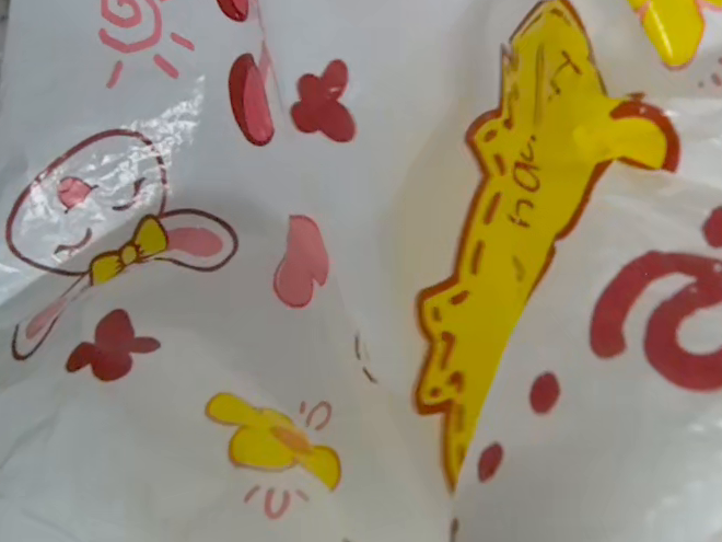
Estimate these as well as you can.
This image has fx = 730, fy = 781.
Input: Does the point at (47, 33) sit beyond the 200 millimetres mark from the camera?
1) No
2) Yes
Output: 2)
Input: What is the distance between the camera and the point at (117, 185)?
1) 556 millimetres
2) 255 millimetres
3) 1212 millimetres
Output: 2)
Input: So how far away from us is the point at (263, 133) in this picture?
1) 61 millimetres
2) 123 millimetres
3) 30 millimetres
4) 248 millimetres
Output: 4)
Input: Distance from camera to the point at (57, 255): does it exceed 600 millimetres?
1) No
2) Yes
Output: 1)
